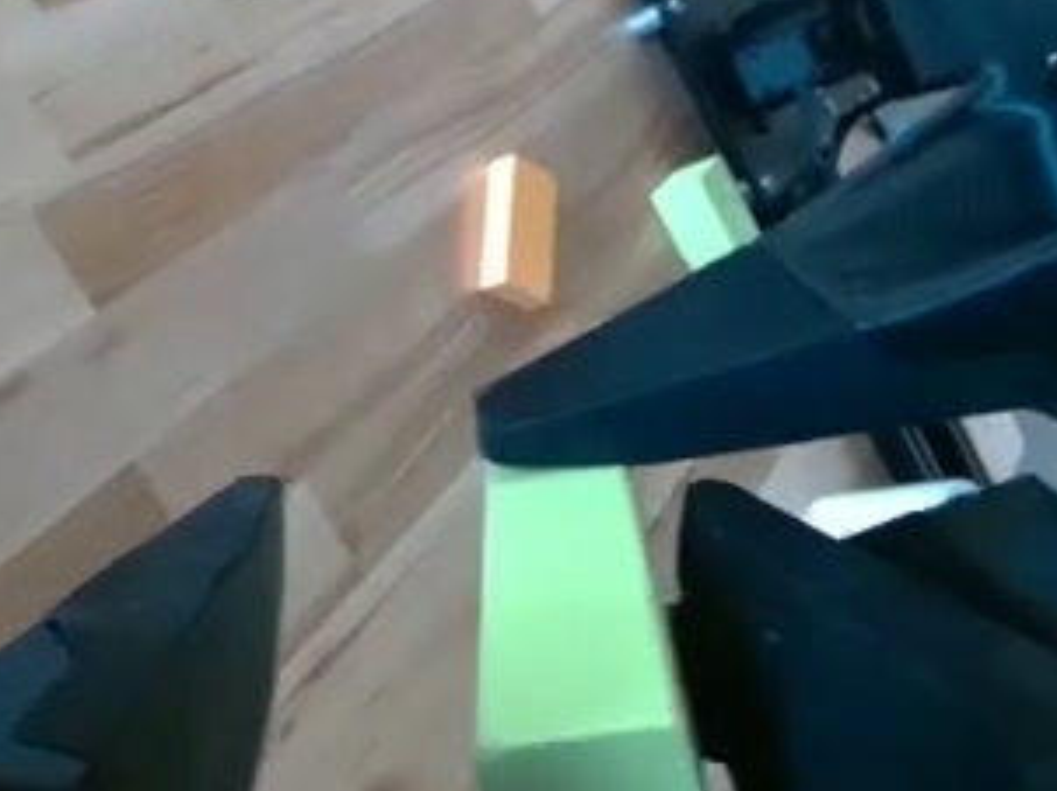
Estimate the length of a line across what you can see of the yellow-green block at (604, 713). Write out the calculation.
Real size ≈ 1.4 cm
Opposite edges: (481, 741), (679, 697)
Size in pixels = √((679 - 481)² + (741 - 697)²) = 203 px
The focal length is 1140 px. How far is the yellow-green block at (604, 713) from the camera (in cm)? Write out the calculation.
Distance from the camera = focal length × real size / size in pixels = 1140 × 1.4 / 203 = 7.9 cm
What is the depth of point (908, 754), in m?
0.070
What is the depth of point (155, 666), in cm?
6.8
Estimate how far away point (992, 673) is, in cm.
6.9
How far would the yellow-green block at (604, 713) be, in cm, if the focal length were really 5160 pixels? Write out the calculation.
Distance from the camera = focal length × real size / size in pixels = 5160 × 1.4 / 203 = 35.6 cm
